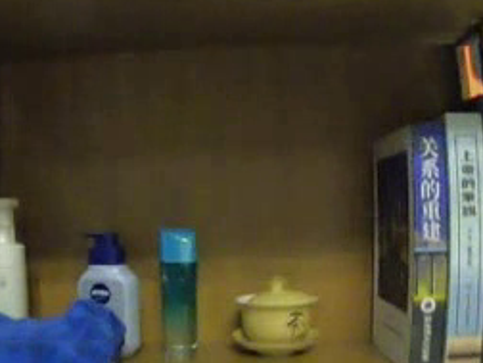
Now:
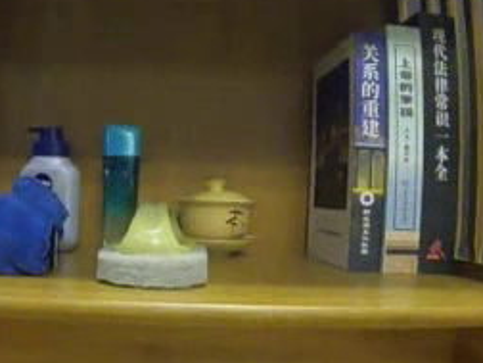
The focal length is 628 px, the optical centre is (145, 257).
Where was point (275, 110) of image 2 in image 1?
[335, 191]
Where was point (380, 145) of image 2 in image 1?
[441, 248]
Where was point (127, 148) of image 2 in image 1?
[184, 254]
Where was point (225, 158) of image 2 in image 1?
[286, 249]
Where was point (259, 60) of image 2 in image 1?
[318, 140]
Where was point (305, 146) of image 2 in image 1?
[368, 231]
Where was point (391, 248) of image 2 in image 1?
[453, 354]
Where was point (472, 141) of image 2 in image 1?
out of view
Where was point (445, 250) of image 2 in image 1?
out of view
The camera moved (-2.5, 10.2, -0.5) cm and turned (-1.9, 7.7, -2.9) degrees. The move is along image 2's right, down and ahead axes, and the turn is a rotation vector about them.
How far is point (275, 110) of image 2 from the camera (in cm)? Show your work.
Same point in image 1: (335, 191)
Lens distortion: too large to triangulate
Depth ≈ 72.4 cm
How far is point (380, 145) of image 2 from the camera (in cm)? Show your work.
Same point in image 1: (441, 248)
Lens distortion: too large to triangulate
Depth ≈ 53.6 cm
